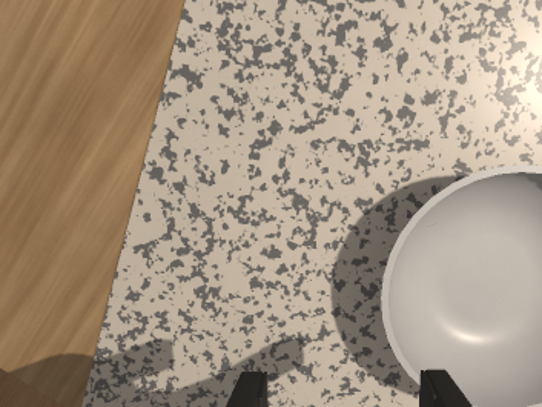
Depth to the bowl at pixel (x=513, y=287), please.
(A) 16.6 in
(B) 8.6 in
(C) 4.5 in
B
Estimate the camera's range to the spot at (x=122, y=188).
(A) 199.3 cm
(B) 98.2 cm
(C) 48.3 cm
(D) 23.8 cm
D
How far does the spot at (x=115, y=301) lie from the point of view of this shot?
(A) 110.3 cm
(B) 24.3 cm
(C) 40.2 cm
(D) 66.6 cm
B
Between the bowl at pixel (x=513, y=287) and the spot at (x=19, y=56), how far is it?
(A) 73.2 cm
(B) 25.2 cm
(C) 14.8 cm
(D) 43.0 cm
B
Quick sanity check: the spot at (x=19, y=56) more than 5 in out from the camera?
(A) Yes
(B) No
A
